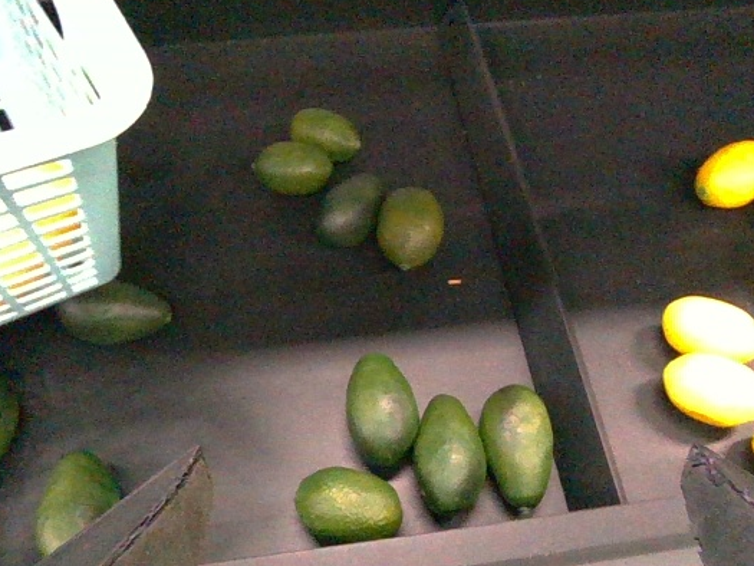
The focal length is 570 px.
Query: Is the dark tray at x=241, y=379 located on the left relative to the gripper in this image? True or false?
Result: true
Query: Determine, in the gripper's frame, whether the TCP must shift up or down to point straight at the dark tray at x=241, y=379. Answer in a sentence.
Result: In the gripper's frame, the vertical direction toward the dark tray at x=241, y=379 is down.
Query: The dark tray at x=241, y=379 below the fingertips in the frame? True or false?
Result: False.
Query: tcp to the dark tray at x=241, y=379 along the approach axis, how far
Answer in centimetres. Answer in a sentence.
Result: The dark tray at x=241, y=379 lies ahead of the gripper tips, along the gripper axis, by 31.4 centimetres.
